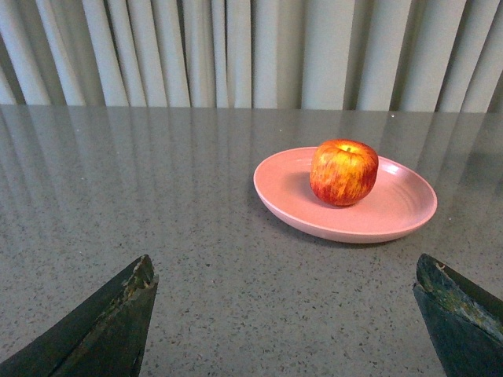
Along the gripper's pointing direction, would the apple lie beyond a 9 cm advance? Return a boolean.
True
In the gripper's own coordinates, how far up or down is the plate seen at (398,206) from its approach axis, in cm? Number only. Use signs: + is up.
-11.6
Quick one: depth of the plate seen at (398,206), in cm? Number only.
34.6
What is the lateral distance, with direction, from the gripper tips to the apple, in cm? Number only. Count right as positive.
8.3
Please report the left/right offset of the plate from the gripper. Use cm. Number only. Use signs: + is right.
15.5
